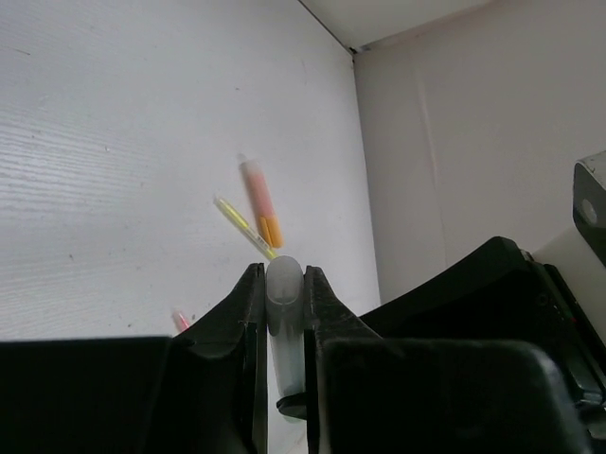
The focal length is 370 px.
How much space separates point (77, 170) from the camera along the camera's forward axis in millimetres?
280

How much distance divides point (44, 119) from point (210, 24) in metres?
0.25

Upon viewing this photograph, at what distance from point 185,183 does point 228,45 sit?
0.21m

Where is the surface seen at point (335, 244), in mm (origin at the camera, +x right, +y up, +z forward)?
(55, -22, 678)

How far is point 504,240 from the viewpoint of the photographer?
16.1 centimetres

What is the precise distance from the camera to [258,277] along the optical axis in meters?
0.12

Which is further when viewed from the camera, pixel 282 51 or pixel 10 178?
pixel 282 51

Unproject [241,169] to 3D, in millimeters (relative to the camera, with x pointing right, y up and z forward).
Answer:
(-79, 77, 459)

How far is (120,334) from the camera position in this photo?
29.6 cm

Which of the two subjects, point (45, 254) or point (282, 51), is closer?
point (45, 254)

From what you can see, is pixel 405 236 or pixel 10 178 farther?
pixel 405 236

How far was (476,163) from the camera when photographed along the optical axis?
823 mm

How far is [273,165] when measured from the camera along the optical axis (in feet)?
1.71

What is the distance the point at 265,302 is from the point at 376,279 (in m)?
0.77

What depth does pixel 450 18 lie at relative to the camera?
807 millimetres

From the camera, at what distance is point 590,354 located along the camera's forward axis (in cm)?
13.0

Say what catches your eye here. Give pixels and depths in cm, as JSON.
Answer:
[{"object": "orange highlighter", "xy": [259, 202], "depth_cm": 47.3}, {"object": "thin yellow pen", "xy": [238, 222], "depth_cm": 43.8}]

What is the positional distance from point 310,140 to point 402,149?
356 mm
